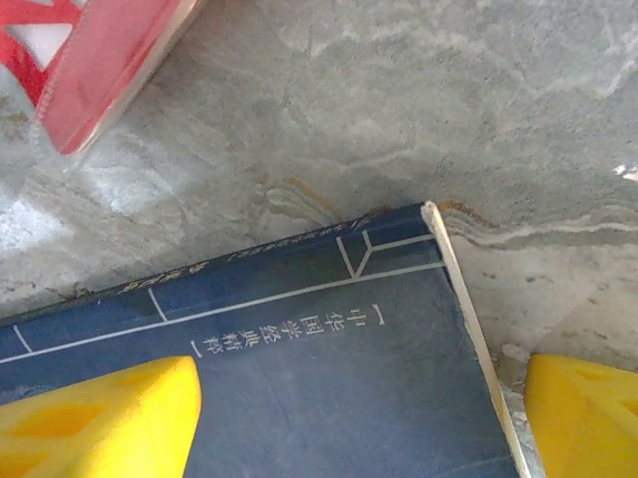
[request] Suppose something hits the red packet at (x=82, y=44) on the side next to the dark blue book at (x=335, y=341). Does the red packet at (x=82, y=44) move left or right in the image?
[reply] left
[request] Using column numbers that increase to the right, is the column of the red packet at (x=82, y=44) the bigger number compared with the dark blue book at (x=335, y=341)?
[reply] no
